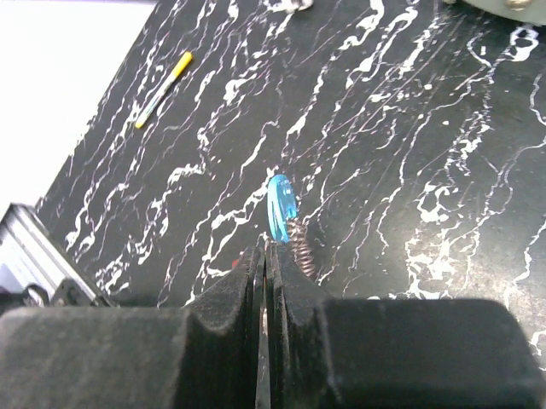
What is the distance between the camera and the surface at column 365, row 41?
Its depth is about 0.416 m.
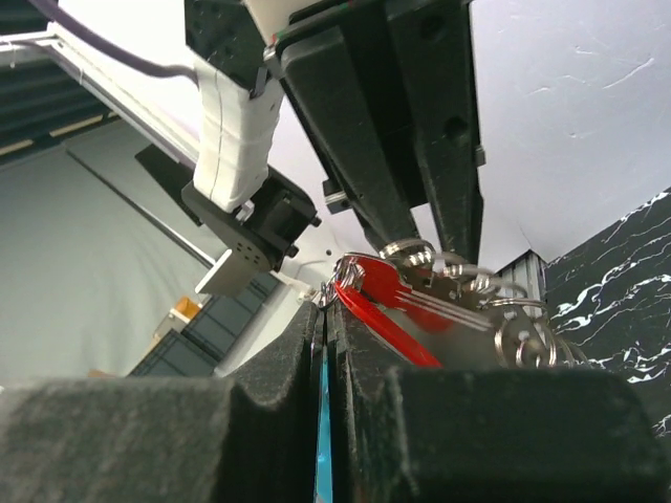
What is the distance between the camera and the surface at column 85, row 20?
Its depth is about 0.719 m.
